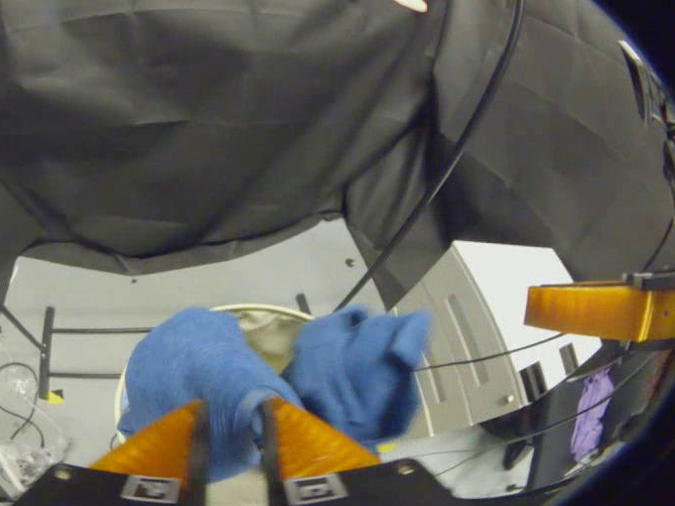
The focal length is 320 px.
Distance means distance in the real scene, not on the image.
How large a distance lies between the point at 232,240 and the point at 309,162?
422 millimetres

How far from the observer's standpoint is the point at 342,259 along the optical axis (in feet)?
4.287

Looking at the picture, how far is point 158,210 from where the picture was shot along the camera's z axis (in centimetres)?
84.5

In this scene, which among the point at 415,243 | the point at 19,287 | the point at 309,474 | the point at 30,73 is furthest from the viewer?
the point at 415,243

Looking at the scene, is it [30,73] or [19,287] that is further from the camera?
[19,287]

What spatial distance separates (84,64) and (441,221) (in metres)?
1.372

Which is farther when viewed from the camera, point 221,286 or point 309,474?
point 221,286

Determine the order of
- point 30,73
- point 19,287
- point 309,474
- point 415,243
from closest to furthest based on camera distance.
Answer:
point 309,474
point 30,73
point 19,287
point 415,243

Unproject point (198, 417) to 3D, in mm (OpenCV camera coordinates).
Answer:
(-54, 83, 112)

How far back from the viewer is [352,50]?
2.557 ft

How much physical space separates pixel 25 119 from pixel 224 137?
1.856 ft

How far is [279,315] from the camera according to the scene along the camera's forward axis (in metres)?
0.483

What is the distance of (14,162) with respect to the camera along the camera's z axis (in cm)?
48.4

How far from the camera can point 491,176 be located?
1011 millimetres

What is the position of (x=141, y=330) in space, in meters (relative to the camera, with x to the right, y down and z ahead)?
(-0.535, 0.262, 0.741)

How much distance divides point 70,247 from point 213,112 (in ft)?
2.316

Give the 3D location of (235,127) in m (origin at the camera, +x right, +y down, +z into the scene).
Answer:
(-0.257, -0.394, 0.771)

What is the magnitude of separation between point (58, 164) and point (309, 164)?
2.604 ft

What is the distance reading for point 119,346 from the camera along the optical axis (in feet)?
2.239

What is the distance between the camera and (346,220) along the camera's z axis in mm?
1459

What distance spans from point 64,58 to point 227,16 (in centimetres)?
41.9

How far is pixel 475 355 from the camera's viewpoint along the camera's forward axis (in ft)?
1.750

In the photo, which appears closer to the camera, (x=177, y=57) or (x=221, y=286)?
(x=177, y=57)
